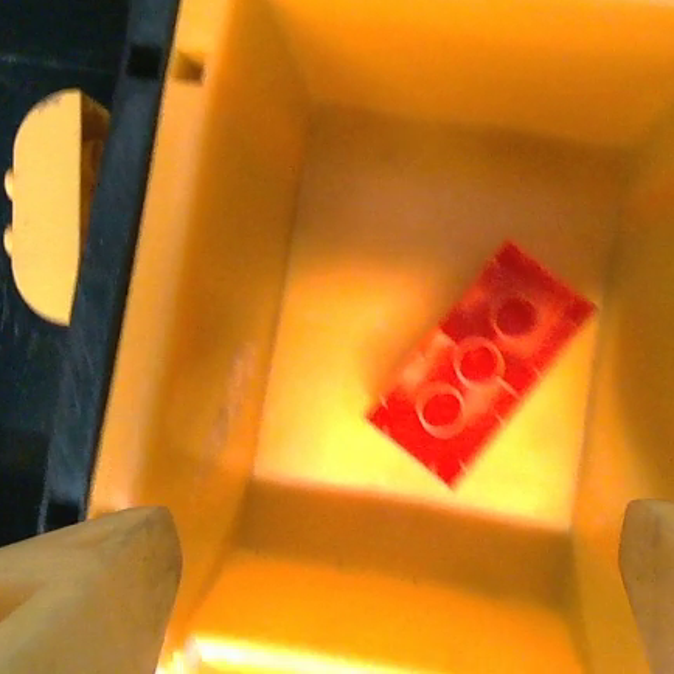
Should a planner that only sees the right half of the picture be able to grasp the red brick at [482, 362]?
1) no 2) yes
2
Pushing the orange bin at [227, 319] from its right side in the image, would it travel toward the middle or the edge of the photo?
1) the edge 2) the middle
1
